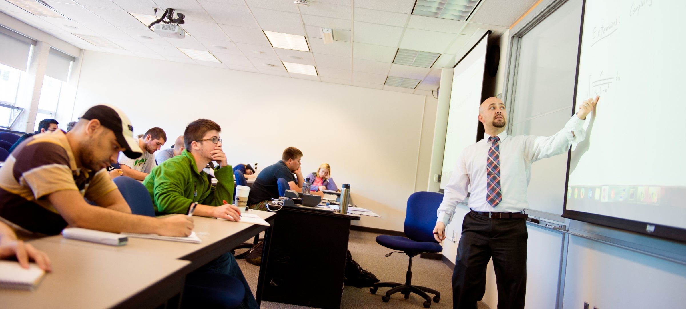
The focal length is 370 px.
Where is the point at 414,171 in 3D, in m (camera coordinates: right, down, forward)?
(1.47, 0.35, 7.73)

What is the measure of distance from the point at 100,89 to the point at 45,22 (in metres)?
1.77

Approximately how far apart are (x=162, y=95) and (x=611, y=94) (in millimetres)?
7835

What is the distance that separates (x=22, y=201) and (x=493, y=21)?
4.19 metres

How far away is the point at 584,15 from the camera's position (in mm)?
2227

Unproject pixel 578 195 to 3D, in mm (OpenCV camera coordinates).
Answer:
(1252, 221, 1989)

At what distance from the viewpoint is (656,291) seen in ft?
5.26

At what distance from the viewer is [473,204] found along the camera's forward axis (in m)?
2.27

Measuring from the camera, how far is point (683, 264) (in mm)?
1449

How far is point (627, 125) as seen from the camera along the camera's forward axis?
1.65m

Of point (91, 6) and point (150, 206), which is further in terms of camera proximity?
point (91, 6)

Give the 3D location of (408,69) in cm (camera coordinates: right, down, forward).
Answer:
(107, -139, 612)

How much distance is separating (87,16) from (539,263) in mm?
6541

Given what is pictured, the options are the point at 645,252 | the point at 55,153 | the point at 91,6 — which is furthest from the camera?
the point at 91,6

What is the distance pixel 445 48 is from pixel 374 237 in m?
3.73

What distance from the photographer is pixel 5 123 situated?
6590mm

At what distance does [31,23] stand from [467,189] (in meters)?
7.73

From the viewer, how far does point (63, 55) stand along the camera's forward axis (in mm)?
7469

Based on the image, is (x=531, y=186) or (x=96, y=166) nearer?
(x=96, y=166)

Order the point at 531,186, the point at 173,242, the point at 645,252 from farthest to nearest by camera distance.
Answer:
the point at 531,186 → the point at 645,252 → the point at 173,242

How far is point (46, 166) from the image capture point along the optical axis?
1042 millimetres

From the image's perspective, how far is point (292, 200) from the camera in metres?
2.94
